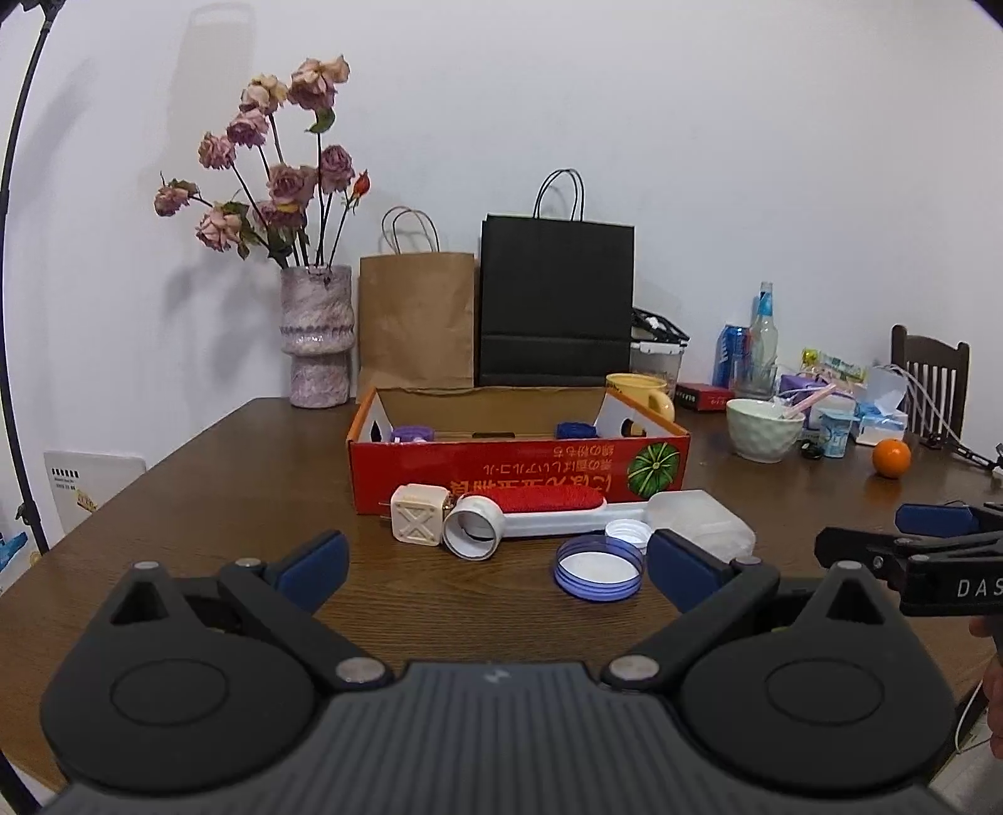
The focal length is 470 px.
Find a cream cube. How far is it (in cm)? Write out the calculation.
Position in the image: (417, 524)
Edge pixels: (414, 543), (422, 485)
Span in the image = √((422 - 414)² + (543 - 485)²) = 59 px
Physical span ≈ 4.8 cm
Distance = focal length · physical span / span in the image = 470 · 4.8 / 59 = 38.2 cm
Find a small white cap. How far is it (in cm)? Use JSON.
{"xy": [627, 533], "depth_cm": 35.9}
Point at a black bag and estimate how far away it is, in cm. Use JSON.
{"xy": [555, 301], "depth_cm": 73.7}
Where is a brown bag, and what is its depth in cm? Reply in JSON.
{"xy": [417, 320], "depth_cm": 76.8}
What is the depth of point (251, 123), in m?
0.486
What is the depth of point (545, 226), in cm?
70.8
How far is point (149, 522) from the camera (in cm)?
34.3
